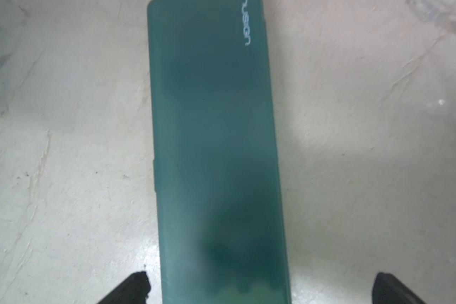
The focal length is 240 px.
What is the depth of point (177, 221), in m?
0.137
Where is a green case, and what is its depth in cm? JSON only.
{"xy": [225, 288], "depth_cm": 13.2}
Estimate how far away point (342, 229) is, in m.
0.150
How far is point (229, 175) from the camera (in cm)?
13.6
